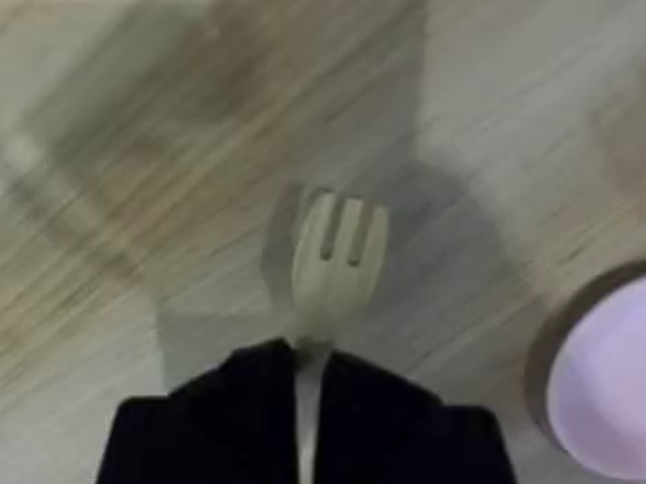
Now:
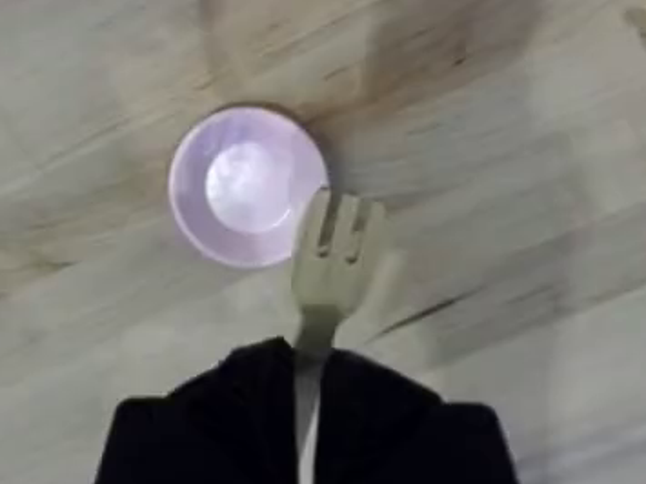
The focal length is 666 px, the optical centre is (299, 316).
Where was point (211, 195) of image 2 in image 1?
[602, 394]
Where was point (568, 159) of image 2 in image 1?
out of view
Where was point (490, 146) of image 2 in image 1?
out of view
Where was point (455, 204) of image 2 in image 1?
out of view
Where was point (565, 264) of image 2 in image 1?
out of view
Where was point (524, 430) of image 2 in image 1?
out of view
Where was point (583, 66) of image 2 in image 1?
out of view
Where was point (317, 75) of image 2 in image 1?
out of view
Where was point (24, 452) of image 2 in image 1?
out of view
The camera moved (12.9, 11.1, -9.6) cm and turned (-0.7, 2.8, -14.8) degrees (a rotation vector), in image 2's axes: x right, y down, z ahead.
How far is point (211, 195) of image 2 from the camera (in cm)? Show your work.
In image 1: (602, 394)
Lens distortion: small
Corrected for the turn = (602, 394) rotated by (0.7, -2.8, 14.8) degrees = (535, 453)
Shift in x = 535 - 211 = 324 px
Pixels from centre = 535 - 299 = 236 px
Depth = (focal length × move right - pixels from centre × move ahead) / shift = (666 × 12.9 - 236 × (-9.6)) / 324 = (8591.4 - (-2265.6)) / 324 = 10857 / 324 = 33.5 cm
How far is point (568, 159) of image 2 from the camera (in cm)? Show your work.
In image 1: out of view, so can't triangulate
Depth ≈ 33.3 cm
